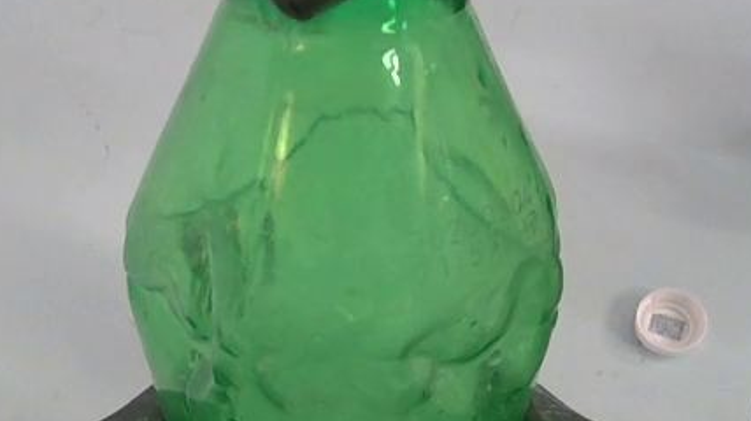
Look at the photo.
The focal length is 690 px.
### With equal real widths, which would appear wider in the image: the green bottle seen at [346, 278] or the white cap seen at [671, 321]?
the green bottle

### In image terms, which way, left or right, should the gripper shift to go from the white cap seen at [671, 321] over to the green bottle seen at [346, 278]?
left

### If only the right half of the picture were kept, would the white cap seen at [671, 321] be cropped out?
no

